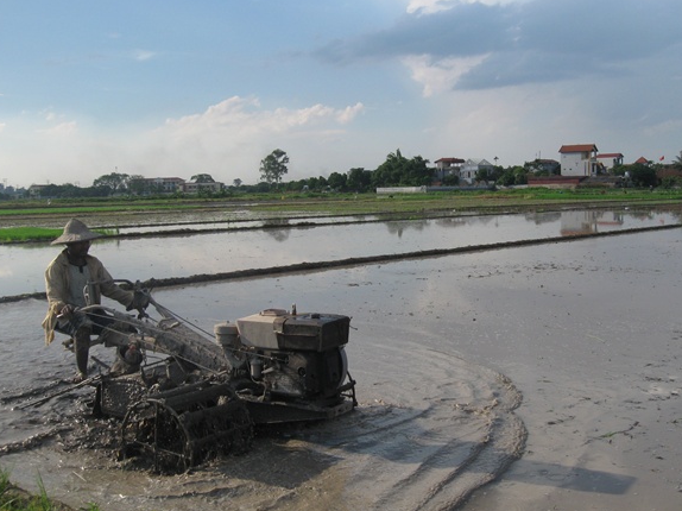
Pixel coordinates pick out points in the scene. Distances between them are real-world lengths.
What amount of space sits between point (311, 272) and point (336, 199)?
50.5 m

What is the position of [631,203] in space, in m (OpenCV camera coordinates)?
(19.83, -3.53, 45.74)

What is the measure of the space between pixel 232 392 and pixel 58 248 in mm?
16317

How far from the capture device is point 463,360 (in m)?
7.45

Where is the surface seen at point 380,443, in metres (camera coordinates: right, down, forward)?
(0.31, 1.44, 5.19)

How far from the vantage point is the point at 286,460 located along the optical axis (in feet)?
16.1

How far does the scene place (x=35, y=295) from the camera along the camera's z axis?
12523 millimetres

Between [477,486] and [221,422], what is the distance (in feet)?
5.97

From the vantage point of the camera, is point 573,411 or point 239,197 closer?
point 573,411

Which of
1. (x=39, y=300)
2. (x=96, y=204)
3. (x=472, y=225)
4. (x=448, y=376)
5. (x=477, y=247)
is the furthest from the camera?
(x=96, y=204)

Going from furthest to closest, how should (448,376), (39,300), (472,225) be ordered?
1. (472,225)
2. (39,300)
3. (448,376)

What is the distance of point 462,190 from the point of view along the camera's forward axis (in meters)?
78.5

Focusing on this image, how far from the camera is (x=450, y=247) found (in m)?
19.7

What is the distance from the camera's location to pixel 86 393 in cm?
660

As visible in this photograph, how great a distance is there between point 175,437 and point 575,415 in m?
3.28

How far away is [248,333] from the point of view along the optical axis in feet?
17.3

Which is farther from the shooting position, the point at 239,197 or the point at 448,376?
the point at 239,197

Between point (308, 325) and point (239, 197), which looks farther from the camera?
point (239, 197)

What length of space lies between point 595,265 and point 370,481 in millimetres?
12591

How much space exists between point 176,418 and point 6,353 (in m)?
4.71

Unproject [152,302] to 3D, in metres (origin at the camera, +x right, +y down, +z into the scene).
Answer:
(-1.54, 0.38, 5.59)

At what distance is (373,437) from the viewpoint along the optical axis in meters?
5.30

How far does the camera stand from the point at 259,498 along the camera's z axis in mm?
4294
